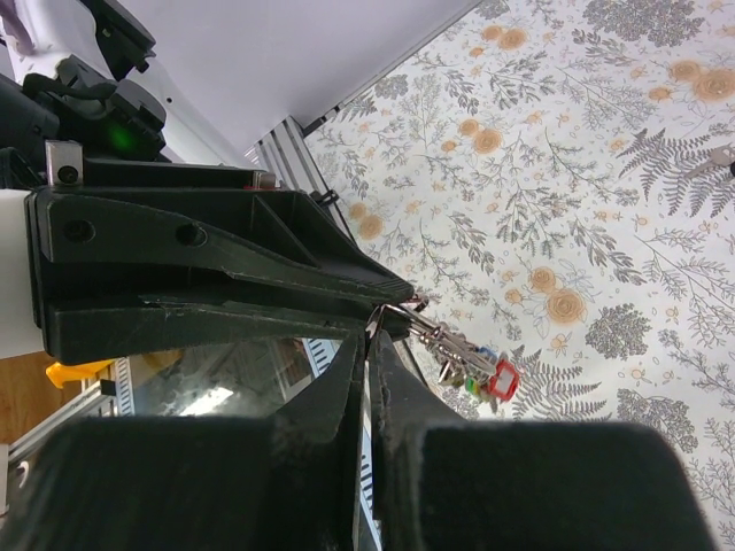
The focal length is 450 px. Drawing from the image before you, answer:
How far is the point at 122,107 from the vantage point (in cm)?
25.2

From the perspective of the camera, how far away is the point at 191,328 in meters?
0.163

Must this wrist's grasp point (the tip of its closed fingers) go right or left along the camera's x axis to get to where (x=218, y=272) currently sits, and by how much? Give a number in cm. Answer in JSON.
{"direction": "left", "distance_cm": 5.7}

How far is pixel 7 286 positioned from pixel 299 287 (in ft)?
0.306

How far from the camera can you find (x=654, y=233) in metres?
0.485

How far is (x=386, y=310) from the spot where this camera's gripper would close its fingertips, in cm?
2.0

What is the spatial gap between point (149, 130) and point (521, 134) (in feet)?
1.604

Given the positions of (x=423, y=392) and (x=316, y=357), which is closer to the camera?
(x=423, y=392)

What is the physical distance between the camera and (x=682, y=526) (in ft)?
0.096

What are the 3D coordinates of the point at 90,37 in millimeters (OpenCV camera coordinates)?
(-229, -199, 362)

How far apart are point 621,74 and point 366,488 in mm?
662

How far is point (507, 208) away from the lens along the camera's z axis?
57.5 cm

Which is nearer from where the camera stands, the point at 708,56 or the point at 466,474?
the point at 466,474

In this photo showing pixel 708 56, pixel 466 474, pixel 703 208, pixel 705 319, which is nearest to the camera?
pixel 466 474

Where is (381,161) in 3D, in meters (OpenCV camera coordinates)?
(0.016, -0.186, 0.700)

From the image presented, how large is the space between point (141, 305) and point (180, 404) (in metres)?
0.622

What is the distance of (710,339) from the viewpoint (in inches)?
16.88

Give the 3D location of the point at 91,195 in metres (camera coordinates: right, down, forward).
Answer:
(-0.091, -0.028, 0.145)

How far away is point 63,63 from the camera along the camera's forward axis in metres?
0.272

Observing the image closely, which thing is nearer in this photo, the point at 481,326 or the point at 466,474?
the point at 466,474

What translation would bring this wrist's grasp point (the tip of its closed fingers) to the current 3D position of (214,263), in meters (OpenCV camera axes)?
(-0.054, -0.025, 0.007)

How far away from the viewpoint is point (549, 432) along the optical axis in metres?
0.033

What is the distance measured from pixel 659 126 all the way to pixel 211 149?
0.520m

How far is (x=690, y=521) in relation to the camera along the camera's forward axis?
0.030 m

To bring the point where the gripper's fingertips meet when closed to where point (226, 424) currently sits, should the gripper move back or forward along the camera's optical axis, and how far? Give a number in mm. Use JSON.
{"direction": "back", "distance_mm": 115}

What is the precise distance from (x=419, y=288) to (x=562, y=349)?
0.189 metres

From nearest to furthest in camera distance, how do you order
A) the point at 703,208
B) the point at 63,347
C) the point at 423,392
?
the point at 423,392
the point at 63,347
the point at 703,208
